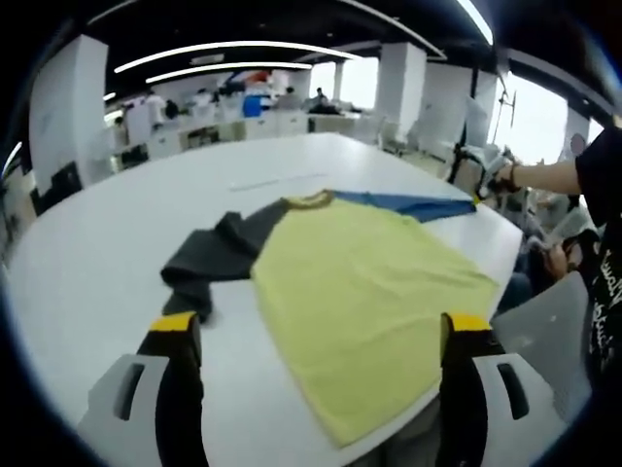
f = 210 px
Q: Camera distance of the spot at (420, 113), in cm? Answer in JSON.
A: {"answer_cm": 349.7}
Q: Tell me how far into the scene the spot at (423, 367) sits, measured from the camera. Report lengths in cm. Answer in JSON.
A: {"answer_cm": 18.0}
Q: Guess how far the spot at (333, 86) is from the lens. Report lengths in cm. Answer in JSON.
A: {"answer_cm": 489.6}
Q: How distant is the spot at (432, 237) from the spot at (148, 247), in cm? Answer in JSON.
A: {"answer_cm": 58.2}
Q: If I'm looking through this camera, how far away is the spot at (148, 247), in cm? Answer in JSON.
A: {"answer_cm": 31.0}
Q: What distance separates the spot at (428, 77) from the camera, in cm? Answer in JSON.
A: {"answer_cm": 304.6}
